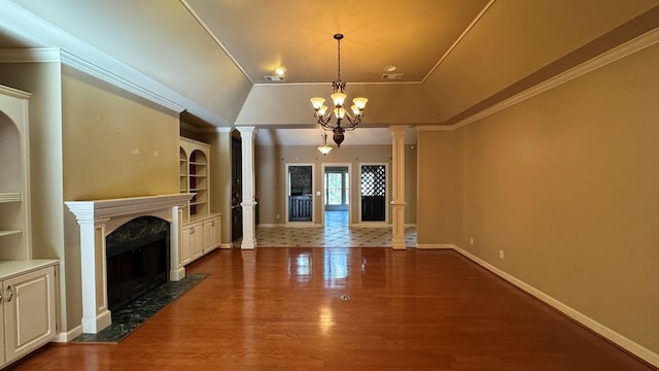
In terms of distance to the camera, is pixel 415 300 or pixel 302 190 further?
pixel 302 190

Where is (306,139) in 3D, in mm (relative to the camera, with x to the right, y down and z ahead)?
(-762, -1506, 9859)

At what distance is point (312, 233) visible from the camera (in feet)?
28.9

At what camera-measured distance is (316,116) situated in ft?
18.1

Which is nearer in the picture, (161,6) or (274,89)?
(161,6)

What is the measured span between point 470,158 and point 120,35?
18.7 feet

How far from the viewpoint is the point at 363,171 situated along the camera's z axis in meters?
10.2

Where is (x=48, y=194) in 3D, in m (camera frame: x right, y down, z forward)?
(-2.60, 0.08, 2.78)

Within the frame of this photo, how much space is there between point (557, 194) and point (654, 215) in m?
1.08

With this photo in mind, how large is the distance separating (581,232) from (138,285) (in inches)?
205

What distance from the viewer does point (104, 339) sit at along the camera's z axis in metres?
2.89

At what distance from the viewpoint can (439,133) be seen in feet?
21.6

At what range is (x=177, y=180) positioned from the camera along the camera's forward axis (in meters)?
4.71

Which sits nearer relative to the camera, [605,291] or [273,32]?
[605,291]

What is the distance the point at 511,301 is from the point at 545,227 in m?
1.02

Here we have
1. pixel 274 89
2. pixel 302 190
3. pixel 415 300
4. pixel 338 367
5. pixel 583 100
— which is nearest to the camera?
pixel 338 367

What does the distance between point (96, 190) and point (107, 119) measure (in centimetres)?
80

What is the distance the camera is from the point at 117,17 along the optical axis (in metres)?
2.64

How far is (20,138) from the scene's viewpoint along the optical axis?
8.74 feet

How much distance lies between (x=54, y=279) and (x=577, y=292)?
5.20 metres

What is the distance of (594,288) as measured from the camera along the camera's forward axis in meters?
2.98

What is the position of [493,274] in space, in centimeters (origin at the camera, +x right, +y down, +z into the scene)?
(267, 145, 487)

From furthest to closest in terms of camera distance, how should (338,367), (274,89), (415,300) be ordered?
(274,89)
(415,300)
(338,367)
